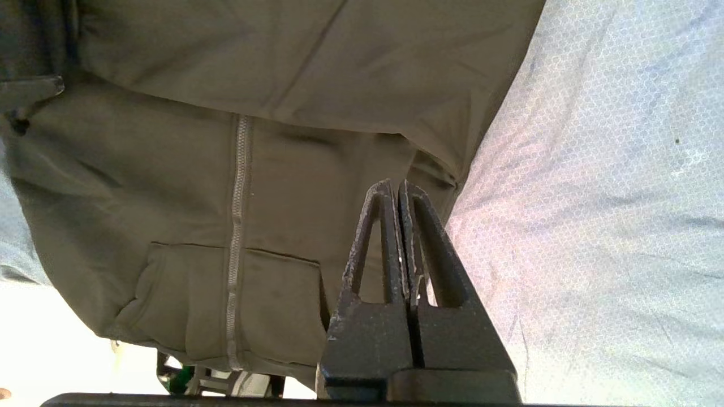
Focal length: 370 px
The bare sheet located at x=594, y=198 is how far from the camera? Roughly is fine. Answer: I'd estimate 387 mm.
How do point x=457, y=233 and point x=457, y=47 compare, which is closer to the camera? Answer: Point x=457, y=47 is nearer.
What's the depth of point x=683, y=261 in this frame? Roughly is fine. Answer: It's roughly 397 mm from the lens.
what depth is point x=111, y=287 at
Roughly is fine. Answer: Somewhere near 393 mm.
Camera distance of point x=584, y=170? Roughly is fine. Answer: Depth: 379 mm.
Tell me the distance from the viewpoint to point x=218, y=337. Roughly is fine. Answer: 415 mm, roughly.
i need the depth for point x=103, y=229
Roughly is fine. Answer: Roughly 377 mm from the viewpoint.
Based on this photo, what's the distance between point x=457, y=233 and the bare sheet located at x=594, y=198? Roughly is fine. Answer: 149 mm
